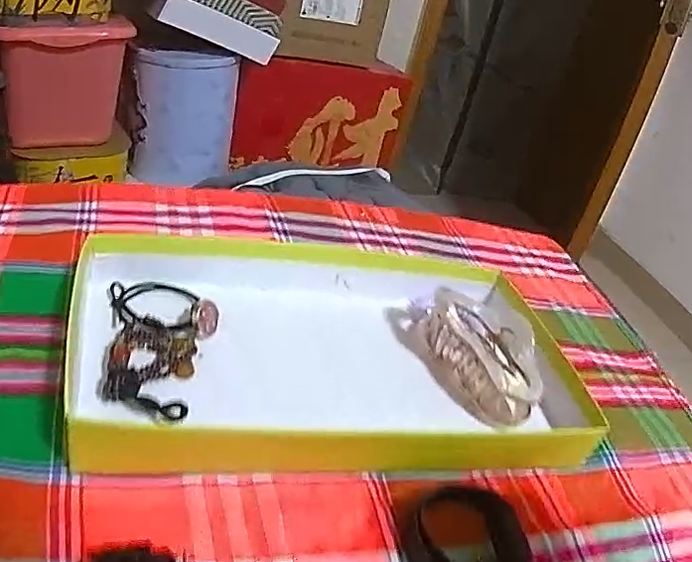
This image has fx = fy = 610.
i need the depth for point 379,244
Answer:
19.0 in
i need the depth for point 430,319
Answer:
14.5 in
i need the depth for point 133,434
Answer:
8.8 in
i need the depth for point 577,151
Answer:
79.8 in
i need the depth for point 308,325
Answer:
14.2 in
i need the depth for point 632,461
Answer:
13.8 in
